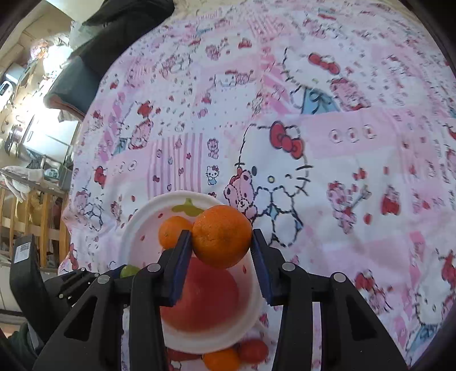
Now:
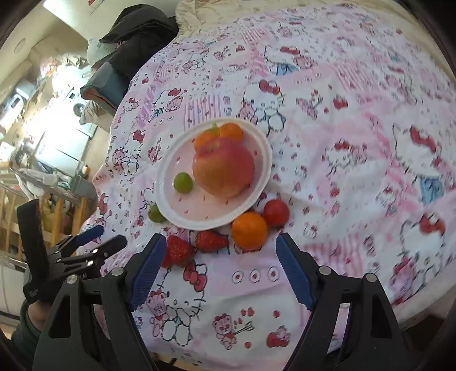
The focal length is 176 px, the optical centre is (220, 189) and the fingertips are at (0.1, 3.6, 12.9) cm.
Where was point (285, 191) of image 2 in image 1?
[271, 337]
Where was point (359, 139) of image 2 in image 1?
[389, 277]
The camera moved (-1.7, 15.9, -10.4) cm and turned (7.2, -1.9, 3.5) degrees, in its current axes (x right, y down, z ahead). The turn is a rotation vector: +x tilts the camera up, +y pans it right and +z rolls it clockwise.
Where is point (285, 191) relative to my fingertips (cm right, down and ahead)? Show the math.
In image 1: (271, 337)
Lens distortion: too large to triangulate
Depth ≈ 21.1 cm
Right of the camera ≈ 8.2 cm
Down from the camera ≈ 0.2 cm
Offset = (right, down, depth) - fingertips = (8.2, 0.2, 21.1) - (0.1, 3.6, 12.9) = (8.1, -3.4, 8.2) cm
Between the fingers? no
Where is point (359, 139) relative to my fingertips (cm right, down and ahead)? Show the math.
In image 1: (389, 277)
Lens distortion: too large to triangulate
Depth ≈ 18.2 cm
Right of the camera ≈ 19.5 cm
Down from the camera ≈ -7.0 cm
Offset = (right, down, depth) - fingertips = (19.5, -7.0, 18.2) - (0.1, 3.6, 12.9) = (19.4, -10.6, 5.3) cm
Between the fingers? no
